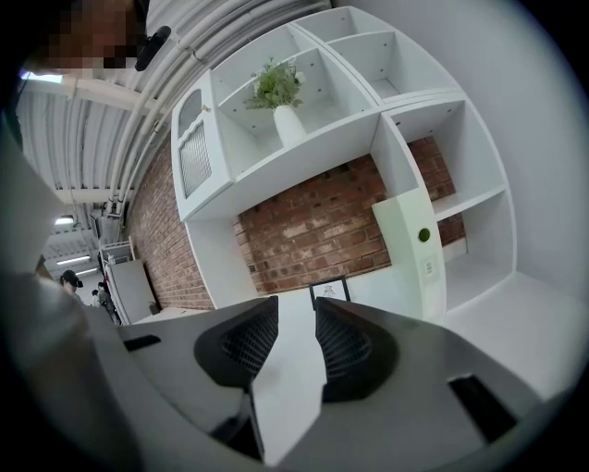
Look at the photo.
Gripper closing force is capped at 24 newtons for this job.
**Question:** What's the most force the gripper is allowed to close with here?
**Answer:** 24 newtons

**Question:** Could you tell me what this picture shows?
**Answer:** A gripper with two dark ribbed fingers points toward a white shelving unit set against red brick, with pipes running along the ceiling.

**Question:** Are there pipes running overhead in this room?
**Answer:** Yes, there are.

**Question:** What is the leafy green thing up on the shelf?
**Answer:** It's a bunch of greenery standing in a vase.

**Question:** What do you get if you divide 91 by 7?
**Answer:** Dividing 91 by 7 gives 13.

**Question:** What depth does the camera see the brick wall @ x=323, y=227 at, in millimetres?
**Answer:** 612

